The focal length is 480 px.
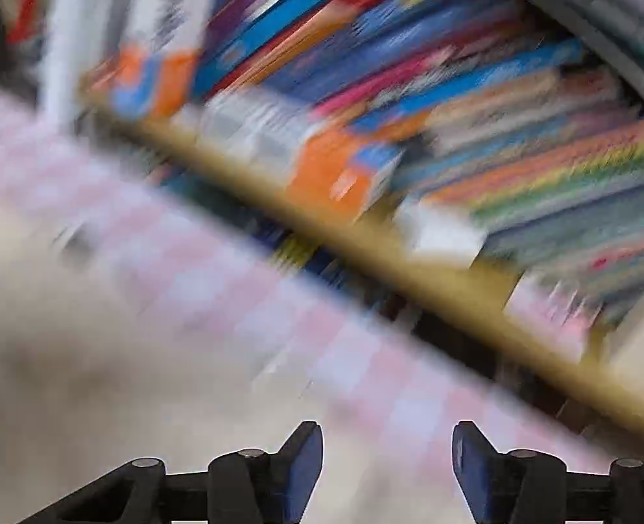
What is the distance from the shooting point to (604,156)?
0.30 meters

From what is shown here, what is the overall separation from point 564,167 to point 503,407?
0.18 meters

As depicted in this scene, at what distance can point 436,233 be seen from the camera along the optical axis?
13.09 inches

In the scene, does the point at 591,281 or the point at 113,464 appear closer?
the point at 113,464

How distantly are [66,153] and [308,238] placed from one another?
0.24 metres

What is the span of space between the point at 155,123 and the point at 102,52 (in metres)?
0.14

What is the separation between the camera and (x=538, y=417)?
1.002 feet

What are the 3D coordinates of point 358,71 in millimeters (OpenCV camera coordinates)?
(25, -149, 357)

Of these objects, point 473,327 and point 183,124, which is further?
point 183,124

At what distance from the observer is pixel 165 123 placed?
392 mm

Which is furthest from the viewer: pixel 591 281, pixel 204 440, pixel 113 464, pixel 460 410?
pixel 591 281

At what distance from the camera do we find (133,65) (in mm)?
364

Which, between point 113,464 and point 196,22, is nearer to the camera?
point 113,464

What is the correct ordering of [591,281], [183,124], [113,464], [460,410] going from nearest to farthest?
[113,464] < [460,410] < [591,281] < [183,124]

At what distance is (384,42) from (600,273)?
238 millimetres

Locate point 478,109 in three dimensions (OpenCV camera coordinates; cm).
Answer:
(11.1, -11.4, 32.9)

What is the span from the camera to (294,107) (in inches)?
15.39

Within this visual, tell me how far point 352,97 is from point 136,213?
18.8cm

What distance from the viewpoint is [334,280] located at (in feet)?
1.18

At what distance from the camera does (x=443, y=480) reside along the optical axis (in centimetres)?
24.1

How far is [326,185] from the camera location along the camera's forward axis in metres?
0.35

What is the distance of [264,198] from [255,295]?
80mm

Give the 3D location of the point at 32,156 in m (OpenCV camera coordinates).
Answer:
(-0.262, -0.101, 0.373)
